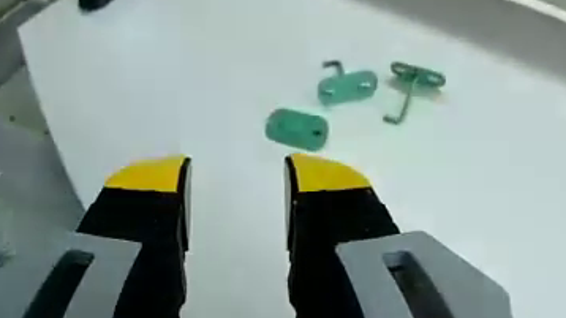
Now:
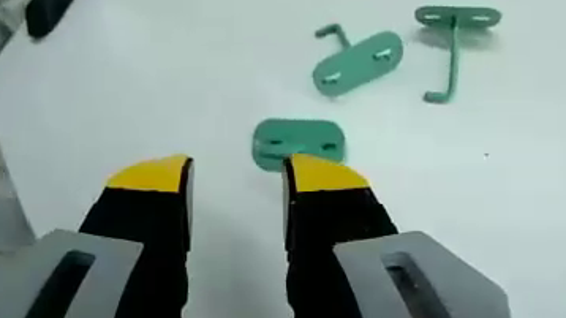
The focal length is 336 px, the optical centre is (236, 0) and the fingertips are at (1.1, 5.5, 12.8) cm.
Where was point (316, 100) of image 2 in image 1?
[314, 103]
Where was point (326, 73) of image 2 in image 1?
[325, 87]
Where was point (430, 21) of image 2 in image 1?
[400, 73]
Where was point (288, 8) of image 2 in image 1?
[300, 42]
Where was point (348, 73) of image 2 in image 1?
[339, 91]
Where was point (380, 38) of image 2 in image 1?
[363, 74]
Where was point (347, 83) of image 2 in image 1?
[337, 97]
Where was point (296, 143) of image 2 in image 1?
[297, 127]
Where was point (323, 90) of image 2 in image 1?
[320, 98]
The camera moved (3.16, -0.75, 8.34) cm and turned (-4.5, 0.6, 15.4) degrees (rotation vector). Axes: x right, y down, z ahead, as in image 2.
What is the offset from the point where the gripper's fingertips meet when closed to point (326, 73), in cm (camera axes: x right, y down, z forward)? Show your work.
In image 1: (325, 87)
Lens distortion: small
Without the rotation = (325, 87) rotated by (4.5, -0.6, -15.4) degrees = (336, 34)
Shift in y = 34 - 73 = -39 px
Pixels from centre = 34 - 0 = 34 px
Depth = (focal length * move down - pixels from centre * move ahead) / shift = (336 * (-0.75) - 34 * 8.34) / (-39) = (-252 - 283.56) / (-39) = -535.56 / (-39) = 13.7 cm
Right of the camera: about 3.8 cm
Down from the camera: about 3.1 cm
Offset = (right, down, depth) - fingertips = (3.8, 3.1, 13.7) - (1.1, 5.5, 12.8) = (2.7, -2.4, 0.9) cm
Is that point where the fingertips would close? no
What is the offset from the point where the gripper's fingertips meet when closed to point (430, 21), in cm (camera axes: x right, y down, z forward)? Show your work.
In image 1: (400, 73)
Lens distortion: too large to triangulate
Estimated depth: about 14.3 cm
Right of the camera: about 9.4 cm
Down from the camera: about 1.0 cm
Offset = (right, down, depth) - fingertips = (9.4, 1.0, 14.3) - (1.1, 5.5, 12.8) = (8.3, -4.5, 1.5) cm
Is that point where the fingertips would close? no
